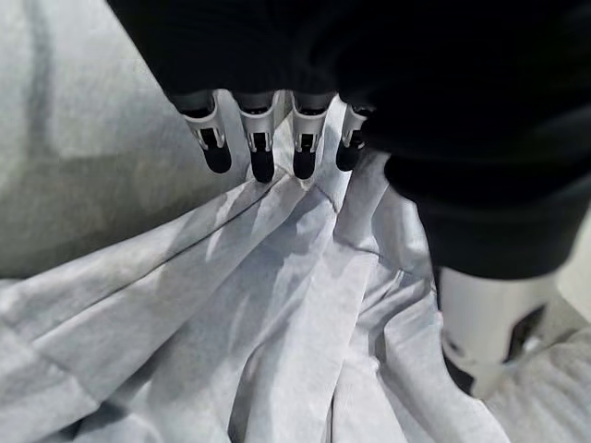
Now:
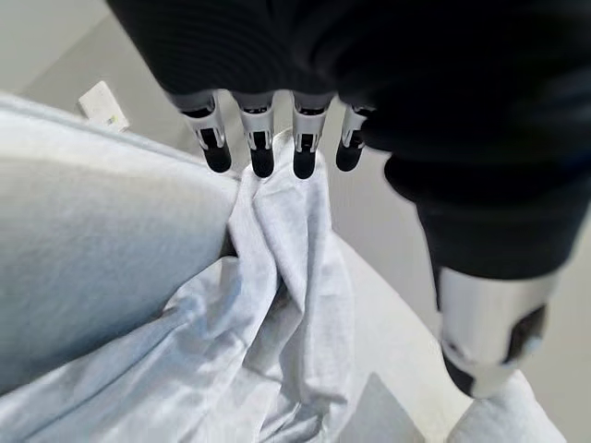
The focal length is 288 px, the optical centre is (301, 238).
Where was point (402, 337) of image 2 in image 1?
hidden
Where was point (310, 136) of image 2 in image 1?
on the gripper
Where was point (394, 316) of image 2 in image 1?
hidden
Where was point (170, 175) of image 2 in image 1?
hidden
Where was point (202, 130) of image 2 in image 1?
on the gripper
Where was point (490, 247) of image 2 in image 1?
on the gripper
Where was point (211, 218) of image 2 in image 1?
hidden
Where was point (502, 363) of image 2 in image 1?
on the gripper
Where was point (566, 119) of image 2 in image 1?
on the gripper
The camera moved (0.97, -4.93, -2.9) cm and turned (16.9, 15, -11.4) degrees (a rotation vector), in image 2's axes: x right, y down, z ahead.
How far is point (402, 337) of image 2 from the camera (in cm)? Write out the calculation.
Same point in image 1: hidden, so can't triangulate
Estimated depth: about 41.9 cm
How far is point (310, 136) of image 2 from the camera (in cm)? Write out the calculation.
Same point in image 1: it moves with the camera, so can't triangulate
Estimated depth: about 14.0 cm
